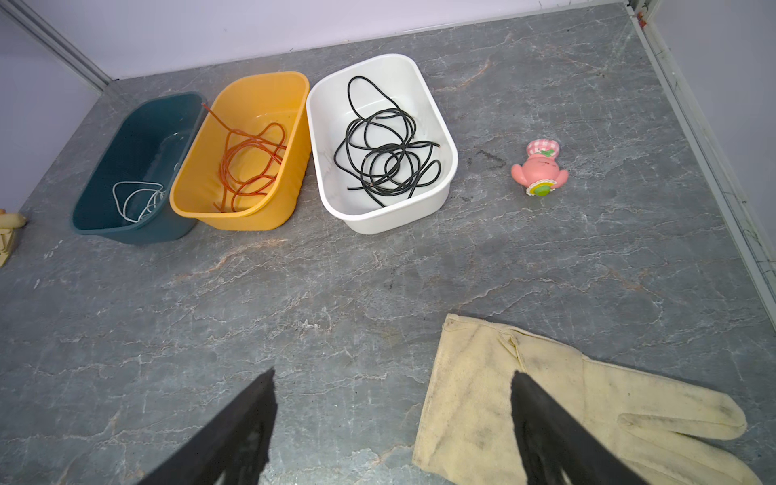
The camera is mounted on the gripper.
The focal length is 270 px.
I'm the arm. In my wrist camera, how far is the white bin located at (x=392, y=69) above or below where I'm pointing?

0.109 m up

How much should the hand move in the plane perpendicular to the gripper's axis to point right at the beige cloth located at (x=634, y=408)?

0.205 m right, then 0.138 m down

would 0.039 m of forward travel leave the gripper short of the beige cloth located at (x=634, y=408)
Return a boolean.

True

Gripper-to-pink toy alignment offset, please.

0.171 m right, then 0.005 m up

